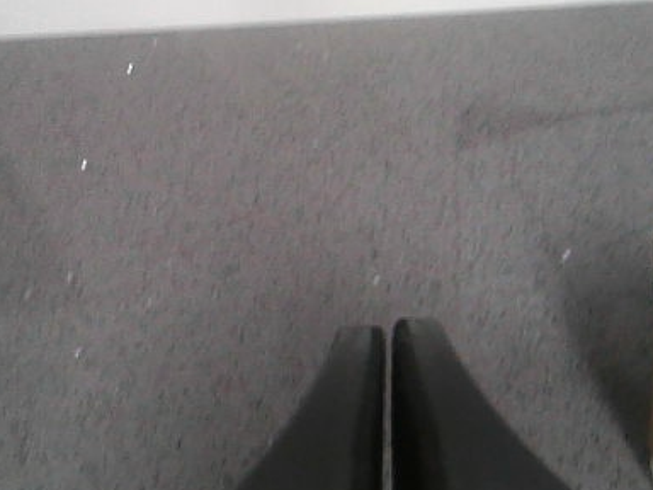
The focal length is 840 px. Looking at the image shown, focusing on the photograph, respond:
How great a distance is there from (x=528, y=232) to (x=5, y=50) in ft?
1.351

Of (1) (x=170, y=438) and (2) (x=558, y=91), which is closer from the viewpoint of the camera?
(1) (x=170, y=438)

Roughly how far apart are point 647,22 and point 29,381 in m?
0.502

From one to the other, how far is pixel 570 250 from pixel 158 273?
0.229 metres

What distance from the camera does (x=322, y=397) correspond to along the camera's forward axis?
9.6 cm

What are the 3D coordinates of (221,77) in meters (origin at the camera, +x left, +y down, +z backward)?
(0.075, -0.120, -0.604)

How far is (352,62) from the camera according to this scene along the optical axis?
612 millimetres

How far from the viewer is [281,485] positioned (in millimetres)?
80

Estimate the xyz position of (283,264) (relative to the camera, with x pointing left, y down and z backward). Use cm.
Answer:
(2.4, 1.1, -47.3)

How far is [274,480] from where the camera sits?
81 mm

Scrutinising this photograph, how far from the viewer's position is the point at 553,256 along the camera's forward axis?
0.468 meters

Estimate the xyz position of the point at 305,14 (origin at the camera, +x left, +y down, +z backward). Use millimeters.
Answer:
(17, -181, -651)

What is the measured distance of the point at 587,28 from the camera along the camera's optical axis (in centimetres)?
63.1

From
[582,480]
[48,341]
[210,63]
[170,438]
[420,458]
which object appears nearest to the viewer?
[420,458]

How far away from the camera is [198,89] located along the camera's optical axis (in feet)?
1.951

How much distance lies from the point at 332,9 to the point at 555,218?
0.876 feet

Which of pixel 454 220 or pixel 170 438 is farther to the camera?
pixel 454 220

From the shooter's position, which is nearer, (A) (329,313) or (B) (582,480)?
(B) (582,480)

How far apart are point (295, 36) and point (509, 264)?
0.902 ft

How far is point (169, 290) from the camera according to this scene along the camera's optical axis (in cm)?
46.4

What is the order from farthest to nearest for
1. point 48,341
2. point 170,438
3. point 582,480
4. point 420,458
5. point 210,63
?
point 210,63 → point 48,341 → point 170,438 → point 582,480 → point 420,458

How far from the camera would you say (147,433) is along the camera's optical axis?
0.403m

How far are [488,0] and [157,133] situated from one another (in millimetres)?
282
